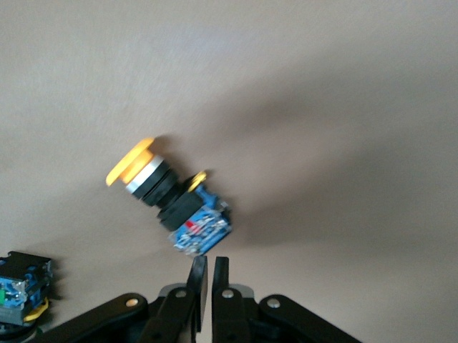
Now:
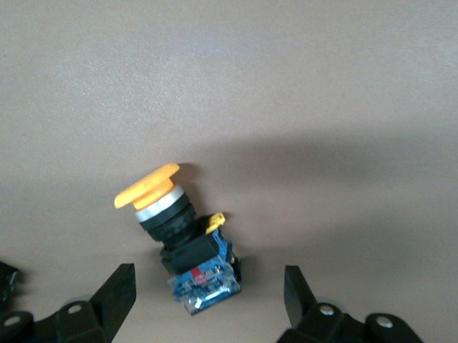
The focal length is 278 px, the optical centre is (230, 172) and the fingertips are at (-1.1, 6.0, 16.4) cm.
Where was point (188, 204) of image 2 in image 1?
[169, 169]
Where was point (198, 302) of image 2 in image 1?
[198, 248]
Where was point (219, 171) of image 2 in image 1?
[192, 135]
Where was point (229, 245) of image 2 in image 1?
[217, 198]
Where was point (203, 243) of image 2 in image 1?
[188, 198]
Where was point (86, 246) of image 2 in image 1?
[99, 227]
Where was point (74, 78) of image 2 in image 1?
[45, 85]
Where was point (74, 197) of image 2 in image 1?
[77, 188]
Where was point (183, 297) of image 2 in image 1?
[184, 247]
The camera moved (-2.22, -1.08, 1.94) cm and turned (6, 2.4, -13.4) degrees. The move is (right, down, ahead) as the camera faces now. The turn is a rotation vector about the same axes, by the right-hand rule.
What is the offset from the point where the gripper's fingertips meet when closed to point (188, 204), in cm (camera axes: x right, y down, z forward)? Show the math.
Match in image 1: (169, 169)
Lens distortion: small
Corrected for the turn = (169, 169) rotated by (-6, -2.4, 13.4) degrees = (156, 182)
Parallax in x = 156 - 188 = -32 px
Pixels from centre = 156 - 230 = -74 px
Depth = (focal length * move right - pixels from centre * move ahead) / parallax = (278 * (-2.22) - (-74) * 1.94) / (-32) = (-617.16 - (-143.56)) / (-32) = -473.6 / (-32) = 14.8 cm
Right of the camera = (x - centre x) * depth / focal length = (188 - 230) * 14.8 / 278 = -2.2 cm
Down from the camera = (y - centre y) * depth / focal length = (204 - 172) * 14.8 / 278 = 1.7 cm
From the fingertips = (right, down, depth) - fingertips = (-2.2, 1.7, 14.8) - (-1.1, 6.0, 16.4) = (-1.1, -4.3, -1.6) cm
Between the fingers? no
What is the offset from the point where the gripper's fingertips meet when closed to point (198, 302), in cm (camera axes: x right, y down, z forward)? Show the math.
Match in image 1: (198, 248)
Lens distortion: small
Corrected for the turn = (198, 248) rotated by (-6, -2.4, 13.4) degrees = (164, 269)
Parallax in x = 164 - 198 = -34 px
Pixels from centre = 164 - 230 = -66 px
Depth = (focal length * move right - pixels from centre * move ahead) / parallax = (278 * (-2.22) - (-66) * 1.94) / (-34) = (-617.16 - (-128.04)) / (-34) = -489.12 / (-34) = 14.4 cm
Right of the camera = (x - centre x) * depth / focal length = (198 - 230) * 14.4 / 278 = -1.7 cm
Down from the camera = (y - centre y) * depth / focal length = (302 - 172) * 14.4 / 278 = 6.7 cm
From the fingertips = (right, down, depth) - fingertips = (-1.7, 6.7, 14.4) - (-1.1, 6.0, 16.4) = (-0.6, 0.7, -2.0) cm
Between the fingers? yes
